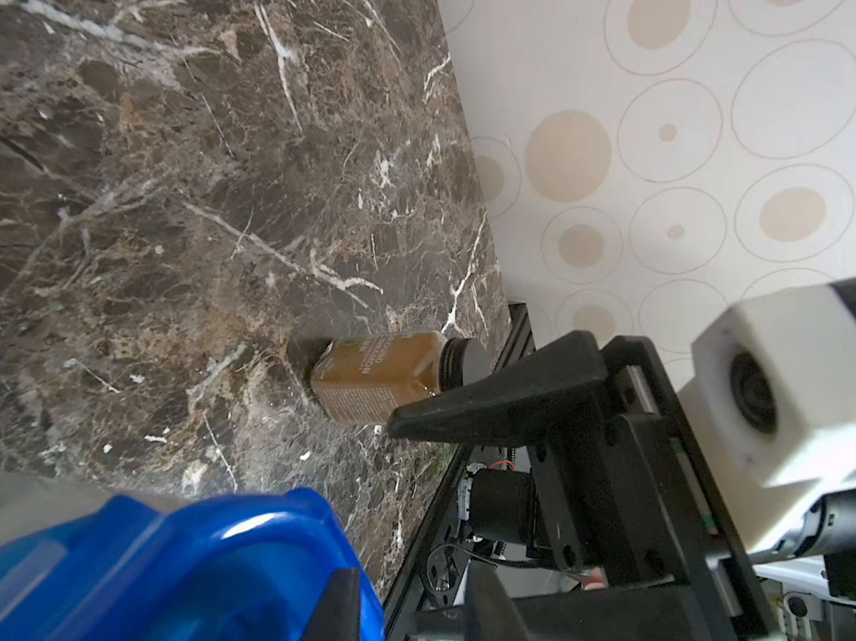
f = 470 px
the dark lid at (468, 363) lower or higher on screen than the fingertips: higher
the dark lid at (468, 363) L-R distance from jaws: right: 0.032 metres
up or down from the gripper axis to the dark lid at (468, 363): down
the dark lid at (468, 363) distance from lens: 0.258 metres
